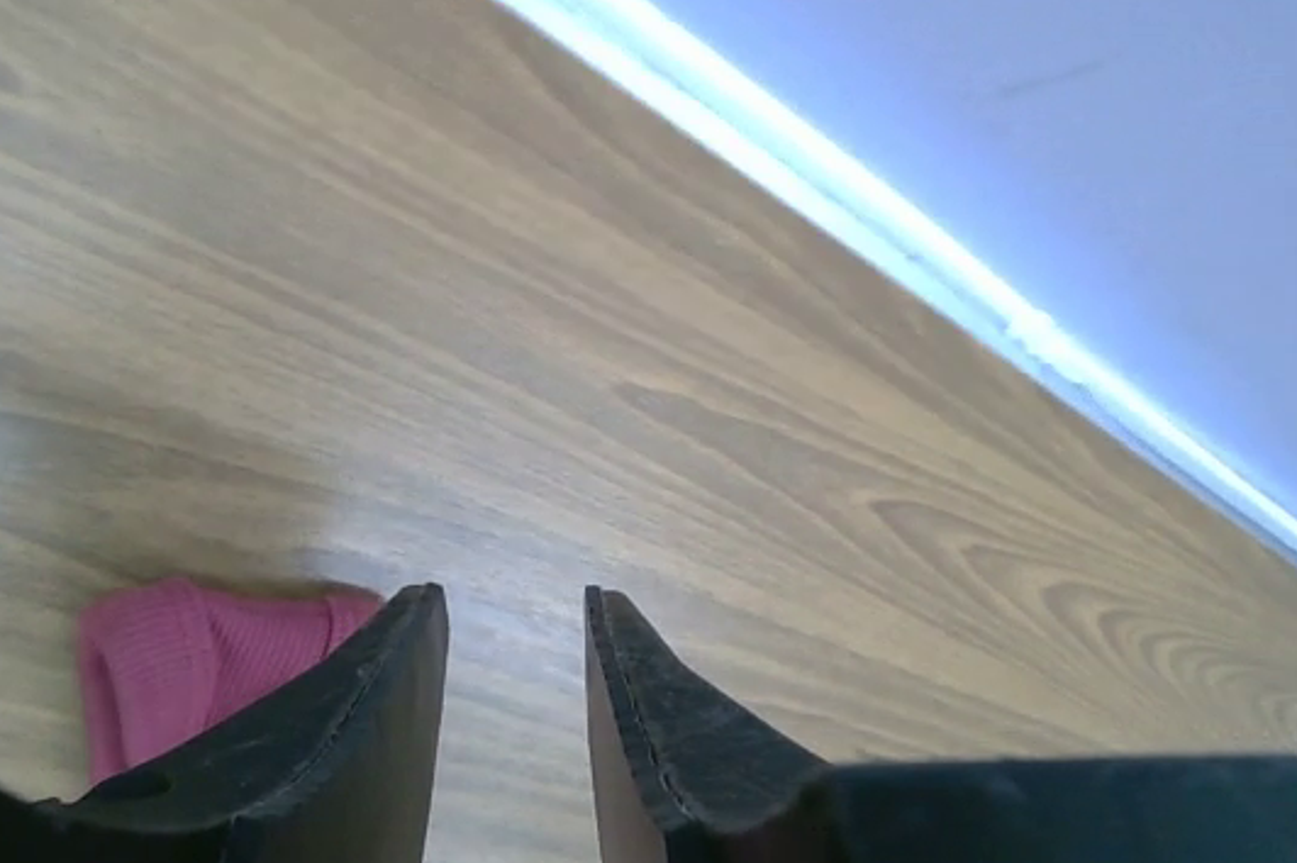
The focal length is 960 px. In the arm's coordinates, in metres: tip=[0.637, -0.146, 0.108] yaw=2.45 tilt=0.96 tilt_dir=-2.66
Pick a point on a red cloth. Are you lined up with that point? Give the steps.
Red cloth: at (179, 654)
Going straight down, the gripper lands at: (357, 565)
Offset right in the picture ≈ -0.042 m
Offset up in the picture ≈ -0.014 m
Picture right, in the arm's axes = (cos(yaw), sin(yaw)) = (cos(2.45), sin(2.45)) = (-0.770, 0.638)
Picture up, in the arm's axes = (-sin(yaw), cos(yaw)) = (-0.638, -0.770)
Move = offset right * picture right + offset up * picture up = -0.042 * (-0.770, 0.638) + (-0.014) * (-0.638, -0.770) = (0.041, -0.016) m
Goal = tip + move = (0.637, -0.146) + (0.041, -0.016) = (0.678, -0.162) m
Distance to move = sqrt(0.041^2 + (-0.016)^2) = 0.044 m
Lined up (within 0.02 m)? 0.044 >= 0.02, so no
